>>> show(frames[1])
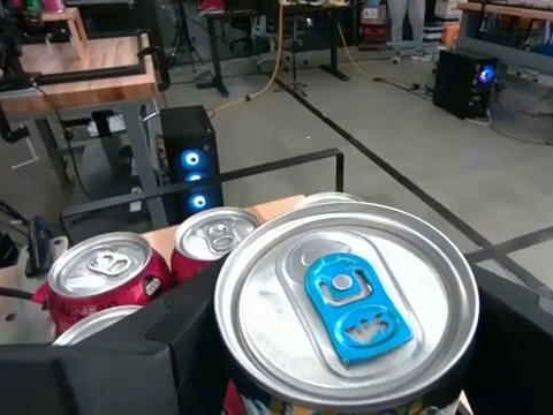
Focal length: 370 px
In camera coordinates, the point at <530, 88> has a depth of 2.8 meters.
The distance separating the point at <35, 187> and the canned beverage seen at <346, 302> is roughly 2.6 meters.
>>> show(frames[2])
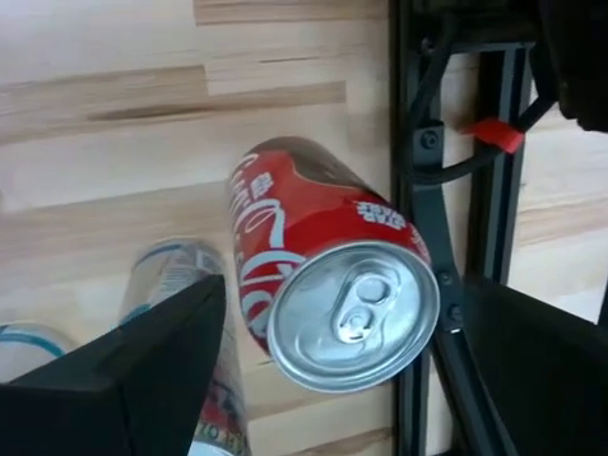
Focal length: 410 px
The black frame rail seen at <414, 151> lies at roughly 0.2 meters from the camera.
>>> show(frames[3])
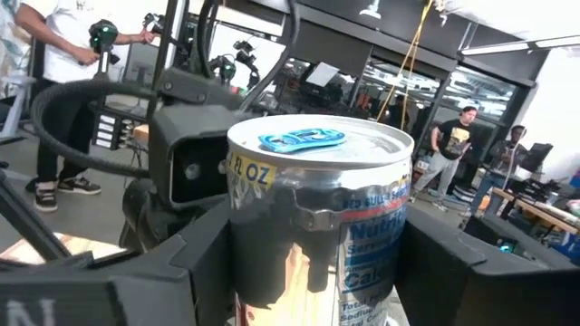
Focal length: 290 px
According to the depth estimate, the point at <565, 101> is 3.7 meters from the camera.
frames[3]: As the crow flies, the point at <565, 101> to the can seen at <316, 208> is 5.1 meters.
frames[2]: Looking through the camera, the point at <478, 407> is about 0.2 meters away.
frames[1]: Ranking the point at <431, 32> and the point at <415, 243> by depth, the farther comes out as the point at <431, 32>.
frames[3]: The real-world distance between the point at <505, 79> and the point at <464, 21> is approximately 1.1 meters.
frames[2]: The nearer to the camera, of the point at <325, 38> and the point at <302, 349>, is the point at <302, 349>.
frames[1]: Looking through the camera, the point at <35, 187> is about 2.3 meters away.
